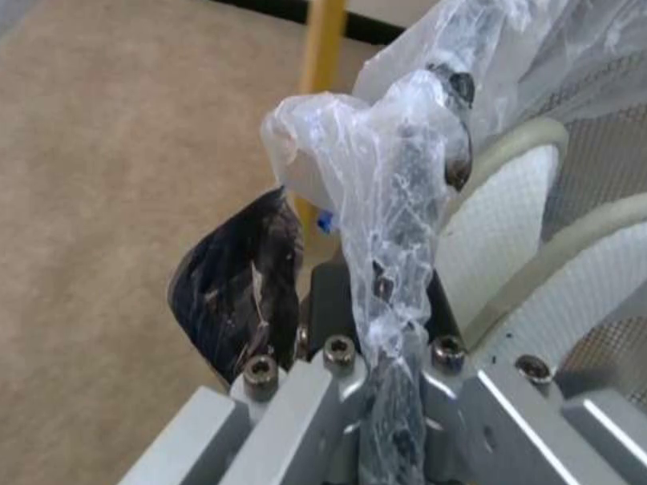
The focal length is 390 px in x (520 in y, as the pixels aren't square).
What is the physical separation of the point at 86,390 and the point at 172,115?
0.386 metres

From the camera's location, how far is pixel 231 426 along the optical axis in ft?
0.268

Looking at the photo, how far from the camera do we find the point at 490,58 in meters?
0.110

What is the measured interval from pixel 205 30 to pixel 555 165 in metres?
0.852

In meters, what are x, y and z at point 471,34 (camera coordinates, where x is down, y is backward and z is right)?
(-0.043, -0.108, 0.041)

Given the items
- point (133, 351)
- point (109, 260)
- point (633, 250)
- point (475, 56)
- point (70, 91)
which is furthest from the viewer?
point (70, 91)

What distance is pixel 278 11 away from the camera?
0.953 meters

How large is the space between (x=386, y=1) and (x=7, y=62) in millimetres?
751

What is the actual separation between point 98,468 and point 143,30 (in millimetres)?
676

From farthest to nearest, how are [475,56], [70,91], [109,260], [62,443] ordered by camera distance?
[70,91] → [109,260] → [62,443] → [475,56]

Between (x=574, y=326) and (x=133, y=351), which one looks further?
(x=133, y=351)

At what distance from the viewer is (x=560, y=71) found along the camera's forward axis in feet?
0.435

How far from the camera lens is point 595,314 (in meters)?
0.144

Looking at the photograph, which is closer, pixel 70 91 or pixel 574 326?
pixel 574 326

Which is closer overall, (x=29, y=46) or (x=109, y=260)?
(x=109, y=260)

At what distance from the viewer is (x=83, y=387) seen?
1.296 feet

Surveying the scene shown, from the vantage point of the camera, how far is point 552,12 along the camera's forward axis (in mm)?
116

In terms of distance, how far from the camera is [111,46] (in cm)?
75.4

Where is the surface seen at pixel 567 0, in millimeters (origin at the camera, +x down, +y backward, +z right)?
(-55, -117, 74)

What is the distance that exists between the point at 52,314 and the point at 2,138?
0.268 m

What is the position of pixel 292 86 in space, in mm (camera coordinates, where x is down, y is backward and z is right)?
(-236, -796, -62)

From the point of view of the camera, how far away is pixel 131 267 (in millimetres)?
485

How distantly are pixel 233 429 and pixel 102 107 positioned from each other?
2.243ft
